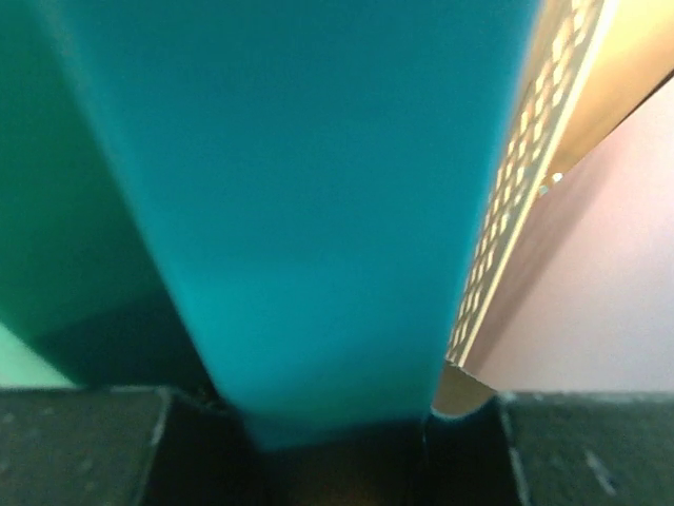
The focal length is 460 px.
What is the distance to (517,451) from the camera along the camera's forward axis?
3.1cm

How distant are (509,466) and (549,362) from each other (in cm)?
19.3

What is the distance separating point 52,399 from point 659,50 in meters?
0.27

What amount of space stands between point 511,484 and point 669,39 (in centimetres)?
25.5

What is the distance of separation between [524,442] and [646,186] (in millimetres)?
198

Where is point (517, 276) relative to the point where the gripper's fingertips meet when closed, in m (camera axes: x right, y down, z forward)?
(0.101, -0.004, 0.108)

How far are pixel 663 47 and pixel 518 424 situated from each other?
0.25m

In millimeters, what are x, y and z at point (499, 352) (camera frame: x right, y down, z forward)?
(88, 54, 243)

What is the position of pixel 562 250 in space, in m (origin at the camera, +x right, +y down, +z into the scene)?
(0.114, -0.001, 0.224)

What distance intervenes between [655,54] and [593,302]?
0.13 meters

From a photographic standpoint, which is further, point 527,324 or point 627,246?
point 527,324

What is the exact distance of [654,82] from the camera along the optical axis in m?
0.22

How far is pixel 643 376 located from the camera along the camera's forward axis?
0.496 ft

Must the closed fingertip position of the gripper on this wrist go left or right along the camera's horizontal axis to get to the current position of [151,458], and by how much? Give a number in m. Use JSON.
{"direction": "left", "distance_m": 0.016}

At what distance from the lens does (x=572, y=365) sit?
18.6 cm

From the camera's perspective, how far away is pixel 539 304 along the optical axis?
0.23 meters

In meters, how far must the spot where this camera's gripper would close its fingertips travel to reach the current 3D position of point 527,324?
0.12

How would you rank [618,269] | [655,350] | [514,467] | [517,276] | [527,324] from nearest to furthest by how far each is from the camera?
[514,467] < [655,350] < [618,269] < [527,324] < [517,276]

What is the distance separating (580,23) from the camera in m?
0.18

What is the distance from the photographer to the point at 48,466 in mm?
32

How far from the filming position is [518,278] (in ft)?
0.84

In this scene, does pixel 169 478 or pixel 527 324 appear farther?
pixel 527 324

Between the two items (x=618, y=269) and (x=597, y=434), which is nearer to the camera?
(x=597, y=434)

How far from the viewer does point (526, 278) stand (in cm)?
24.9

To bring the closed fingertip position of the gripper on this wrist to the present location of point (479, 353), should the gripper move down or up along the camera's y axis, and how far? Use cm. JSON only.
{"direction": "down", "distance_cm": 4.2}

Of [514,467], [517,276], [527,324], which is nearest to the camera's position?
[514,467]

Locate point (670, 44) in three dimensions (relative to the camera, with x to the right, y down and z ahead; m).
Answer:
(0.157, -0.098, 0.208)
